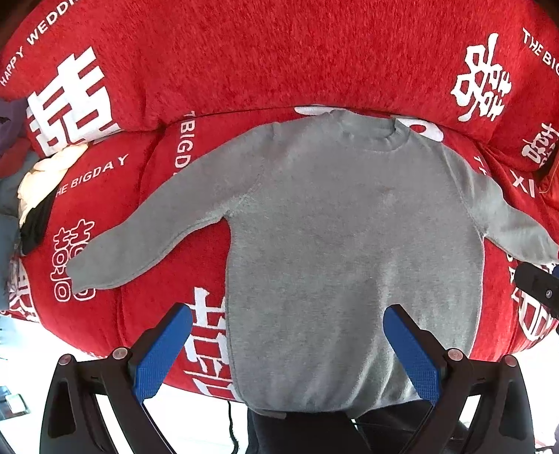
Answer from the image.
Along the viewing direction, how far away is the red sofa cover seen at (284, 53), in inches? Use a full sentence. The depth of the red sofa cover seen at (284, 53) is 10.4 inches.
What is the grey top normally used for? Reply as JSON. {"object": "grey top", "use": "worn on the upper body for warmth"}
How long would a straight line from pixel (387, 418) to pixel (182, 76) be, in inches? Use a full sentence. The Euclidean distance from pixel (387, 418) to pixel (182, 76) measures 25.9 inches.
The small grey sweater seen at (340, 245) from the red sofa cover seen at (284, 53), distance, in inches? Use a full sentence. In the real scene, the small grey sweater seen at (340, 245) and the red sofa cover seen at (284, 53) are separated by 11.5 inches, point to point.
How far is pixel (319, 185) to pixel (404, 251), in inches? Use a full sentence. Taking depth into account, pixel (319, 185) and pixel (404, 251) are 6.1 inches apart.
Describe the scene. A grey long-sleeved top lies on red fabric printed with white Chinese characters and English words. More clothes are piled at the left edge, and a pale floor shows below. Black gripper fingers with blue pads reach in from the bottom corners.
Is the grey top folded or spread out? Spread out flat
